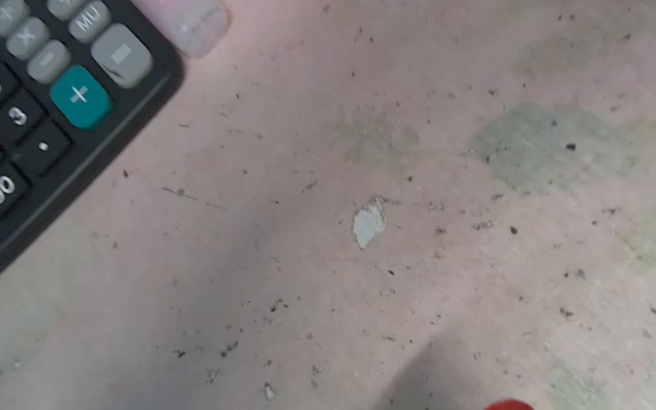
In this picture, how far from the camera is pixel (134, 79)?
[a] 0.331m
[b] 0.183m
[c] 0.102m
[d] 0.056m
b
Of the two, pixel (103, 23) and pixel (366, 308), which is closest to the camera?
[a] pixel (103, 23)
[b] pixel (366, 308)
b
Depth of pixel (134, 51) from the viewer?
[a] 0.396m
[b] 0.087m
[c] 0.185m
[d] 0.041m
c
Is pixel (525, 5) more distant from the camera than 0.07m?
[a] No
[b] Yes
b
